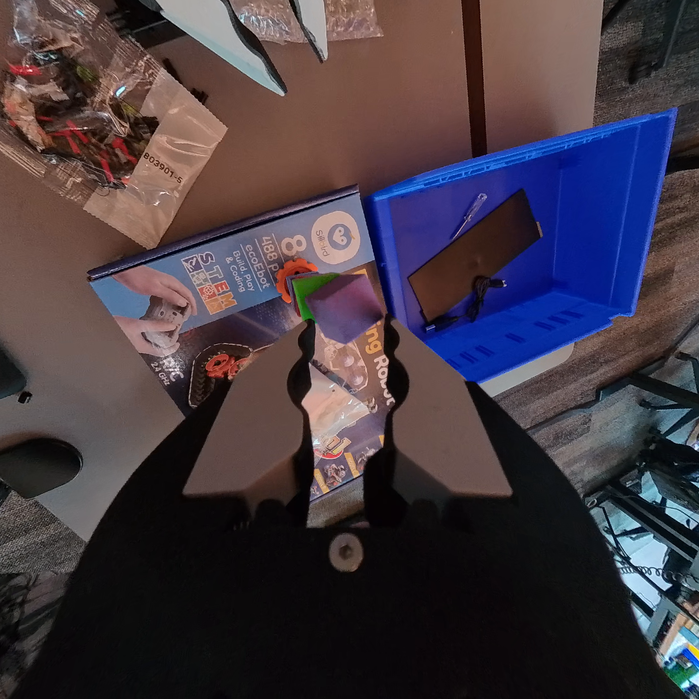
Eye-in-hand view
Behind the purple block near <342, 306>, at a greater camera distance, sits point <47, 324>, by 12.6 cm.
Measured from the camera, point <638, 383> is 181.0 cm away.
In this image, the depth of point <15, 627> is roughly 56.1 cm.
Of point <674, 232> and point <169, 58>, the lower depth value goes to point <169, 58>.
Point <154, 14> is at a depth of 20.3 cm.
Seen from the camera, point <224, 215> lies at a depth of 27.8 cm.
